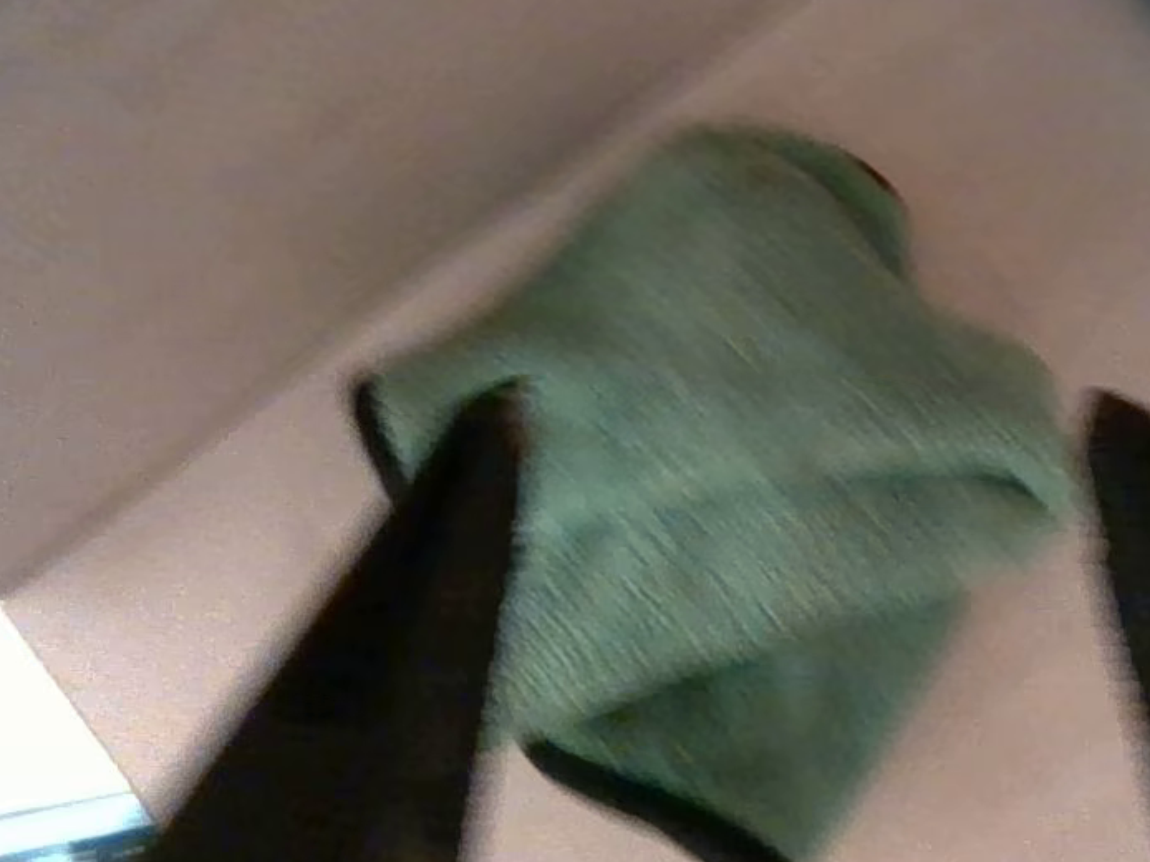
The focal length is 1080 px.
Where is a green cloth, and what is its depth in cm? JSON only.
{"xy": [797, 446], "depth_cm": 19.2}
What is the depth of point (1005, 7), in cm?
28.0
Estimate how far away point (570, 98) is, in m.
0.248
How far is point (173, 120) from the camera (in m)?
0.170
